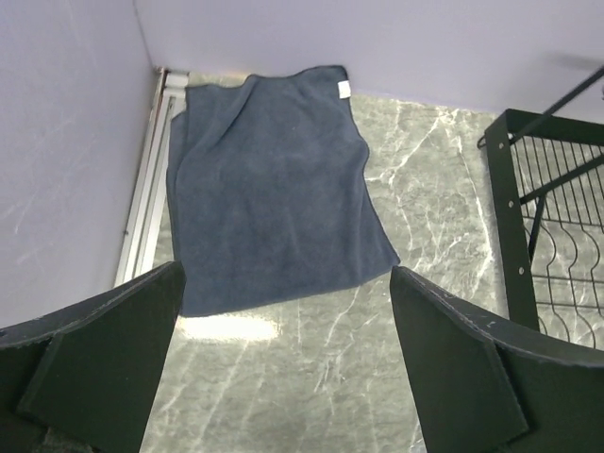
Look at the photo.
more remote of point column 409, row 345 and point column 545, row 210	Point column 545, row 210
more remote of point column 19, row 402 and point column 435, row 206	Point column 435, row 206
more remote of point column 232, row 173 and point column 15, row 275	Point column 232, row 173
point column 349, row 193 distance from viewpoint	53 centimetres
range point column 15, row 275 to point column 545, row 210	68 centimetres
